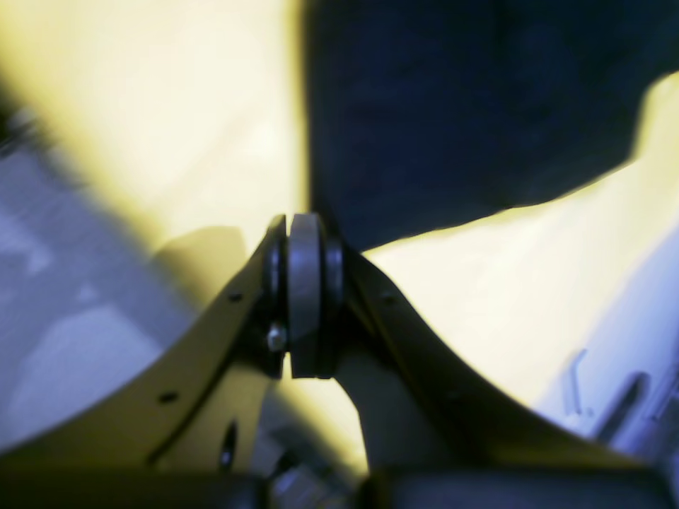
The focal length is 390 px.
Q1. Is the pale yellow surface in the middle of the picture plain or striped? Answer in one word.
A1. Plain

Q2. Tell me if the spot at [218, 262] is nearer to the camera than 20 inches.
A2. yes

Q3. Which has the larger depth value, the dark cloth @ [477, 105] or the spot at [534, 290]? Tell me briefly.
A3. That would be the spot at [534, 290].

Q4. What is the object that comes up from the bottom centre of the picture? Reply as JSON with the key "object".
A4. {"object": "gripper"}

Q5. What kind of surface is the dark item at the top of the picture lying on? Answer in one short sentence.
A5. It is lying on a flat, pale yellow surface.

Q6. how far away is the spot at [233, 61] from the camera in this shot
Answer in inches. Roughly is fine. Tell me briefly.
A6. It's 6 inches away.

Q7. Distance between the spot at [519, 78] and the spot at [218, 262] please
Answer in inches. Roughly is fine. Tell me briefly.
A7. Somewhere around 8 inches.

